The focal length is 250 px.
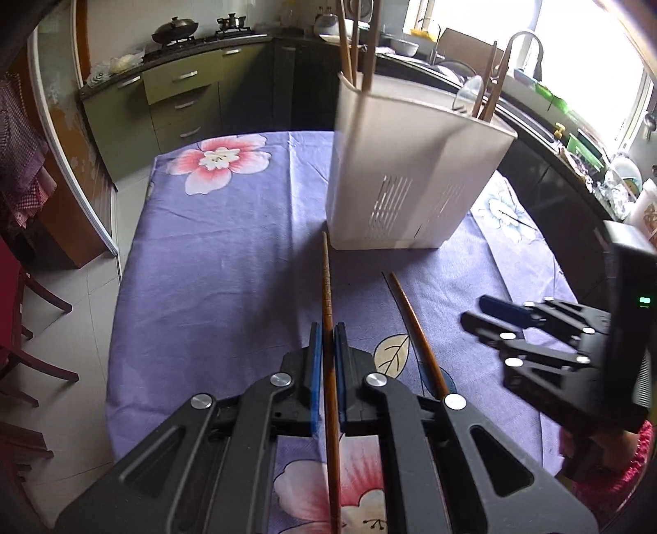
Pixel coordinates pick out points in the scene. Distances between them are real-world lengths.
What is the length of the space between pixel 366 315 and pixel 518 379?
0.138 meters

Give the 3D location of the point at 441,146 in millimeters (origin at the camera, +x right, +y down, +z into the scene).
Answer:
(81, -87, 150)

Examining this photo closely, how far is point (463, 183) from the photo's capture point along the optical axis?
182 millimetres

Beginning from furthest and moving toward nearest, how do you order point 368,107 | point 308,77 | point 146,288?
point 308,77 → point 146,288 → point 368,107

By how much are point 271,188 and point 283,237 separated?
0.083 m

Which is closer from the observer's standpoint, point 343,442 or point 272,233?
point 343,442

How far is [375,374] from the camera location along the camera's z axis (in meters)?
0.082

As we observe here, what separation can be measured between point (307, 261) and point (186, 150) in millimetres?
303

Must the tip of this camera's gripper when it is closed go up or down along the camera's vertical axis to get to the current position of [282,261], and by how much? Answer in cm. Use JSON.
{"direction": "up", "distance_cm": 4.2}

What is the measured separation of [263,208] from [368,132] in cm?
16.6

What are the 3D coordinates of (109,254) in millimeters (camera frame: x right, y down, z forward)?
(-1186, -84, 998)

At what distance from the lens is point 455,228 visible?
0.239 m

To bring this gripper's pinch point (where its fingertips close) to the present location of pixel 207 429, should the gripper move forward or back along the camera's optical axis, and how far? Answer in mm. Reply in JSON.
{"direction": "back", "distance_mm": 74}

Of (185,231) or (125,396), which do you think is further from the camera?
(185,231)

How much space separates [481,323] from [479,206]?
0.826ft

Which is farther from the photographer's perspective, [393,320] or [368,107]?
[393,320]

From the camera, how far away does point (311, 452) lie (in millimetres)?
149

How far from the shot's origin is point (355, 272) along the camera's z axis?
0.240 metres

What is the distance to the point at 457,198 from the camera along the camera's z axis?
199 mm

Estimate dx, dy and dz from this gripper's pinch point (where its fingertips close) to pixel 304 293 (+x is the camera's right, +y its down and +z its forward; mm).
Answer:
(-19, -14, 91)

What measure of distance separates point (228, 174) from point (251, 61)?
1.532 meters

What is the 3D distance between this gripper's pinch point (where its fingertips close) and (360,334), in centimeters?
8.4

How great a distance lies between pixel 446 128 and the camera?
13.6 centimetres

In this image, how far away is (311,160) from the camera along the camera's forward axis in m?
0.337

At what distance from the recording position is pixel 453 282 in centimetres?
24.6

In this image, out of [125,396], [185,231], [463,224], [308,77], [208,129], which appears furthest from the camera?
[208,129]

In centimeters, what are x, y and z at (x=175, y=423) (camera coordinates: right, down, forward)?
(-4.5, 4.6, 5.5)
